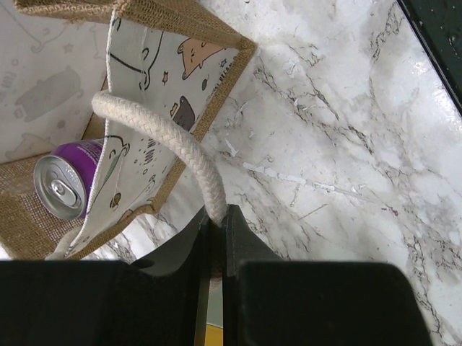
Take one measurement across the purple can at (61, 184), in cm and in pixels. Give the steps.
Actual size ≈ 6.1 cm
Edges: (54, 214), (72, 143)
Apparent size = √((72 − 54)² + (214 − 143)²) = 73 px
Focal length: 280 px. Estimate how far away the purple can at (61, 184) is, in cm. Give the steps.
Depth = focal length × actual size ÷ apparent size = 280 × 6.1 ÷ 73 = 23.4 cm
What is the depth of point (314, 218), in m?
0.274
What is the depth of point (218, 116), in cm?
28.0
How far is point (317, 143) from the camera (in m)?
0.253
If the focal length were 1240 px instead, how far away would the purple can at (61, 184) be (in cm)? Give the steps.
Depth = focal length × actual size ÷ apparent size = 1240 × 6.1 ÷ 73 = 103.6 cm
